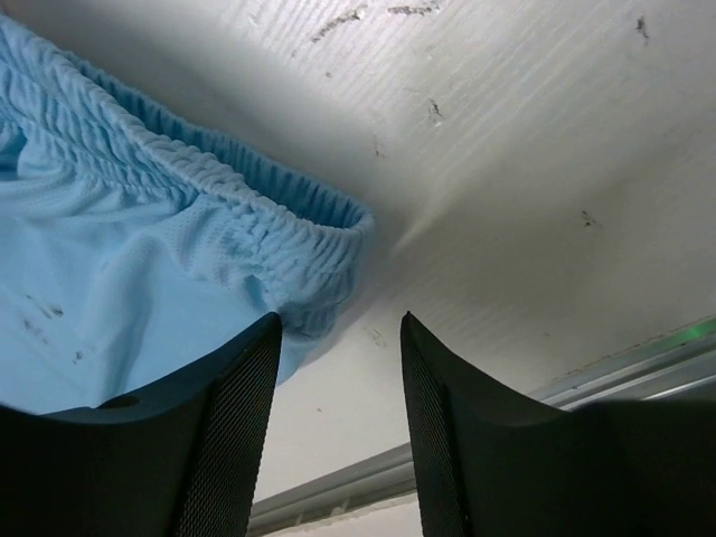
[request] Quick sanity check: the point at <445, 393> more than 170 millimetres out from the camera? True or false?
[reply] false
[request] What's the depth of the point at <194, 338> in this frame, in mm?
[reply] 210 millimetres
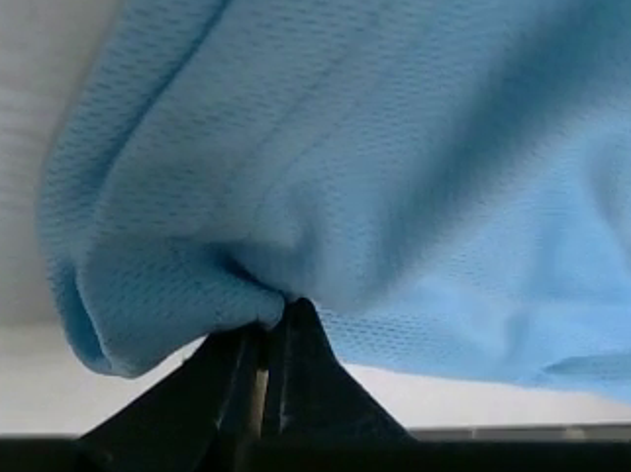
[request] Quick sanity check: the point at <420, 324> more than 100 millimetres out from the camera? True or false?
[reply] true
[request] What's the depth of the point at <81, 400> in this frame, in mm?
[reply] 175 millimetres
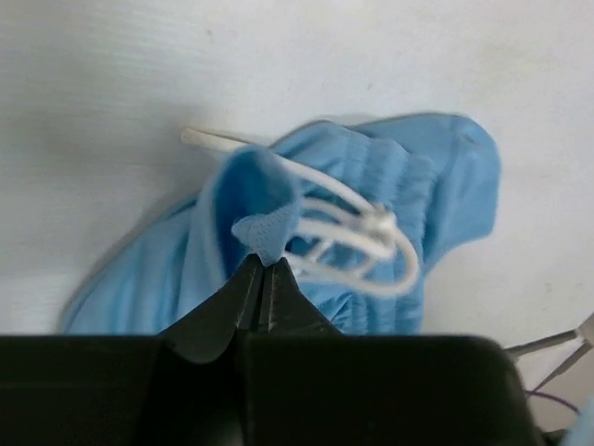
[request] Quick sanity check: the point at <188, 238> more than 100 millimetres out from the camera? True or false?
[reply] true
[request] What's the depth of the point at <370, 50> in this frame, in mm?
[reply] 211 millimetres
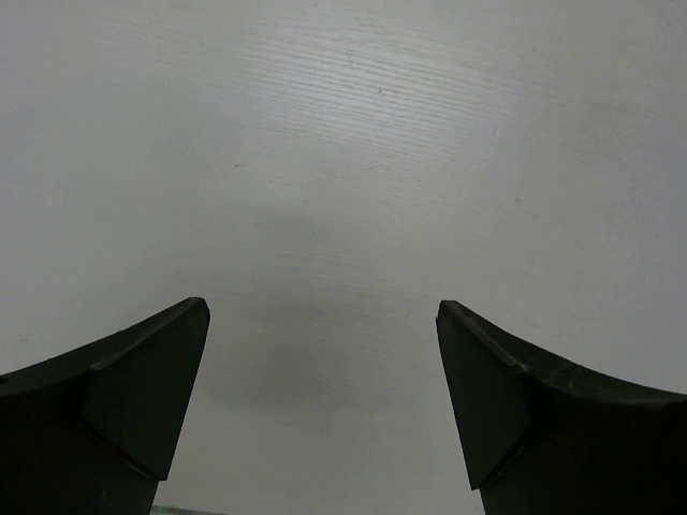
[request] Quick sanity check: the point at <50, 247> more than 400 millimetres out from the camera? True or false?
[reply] false
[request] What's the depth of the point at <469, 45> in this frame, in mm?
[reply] 297 millimetres
